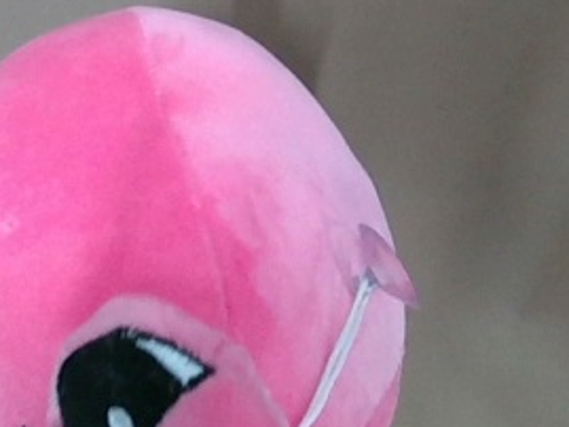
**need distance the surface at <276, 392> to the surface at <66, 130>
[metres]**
~0.072 metres.

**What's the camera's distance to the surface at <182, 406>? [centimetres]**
~15.1 centimetres.

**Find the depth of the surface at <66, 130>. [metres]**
~0.178 metres.

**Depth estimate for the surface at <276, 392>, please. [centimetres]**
~16.6 centimetres.

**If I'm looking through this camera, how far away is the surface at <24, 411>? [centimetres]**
~16.8 centimetres.

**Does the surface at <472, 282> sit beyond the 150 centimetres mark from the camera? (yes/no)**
No.

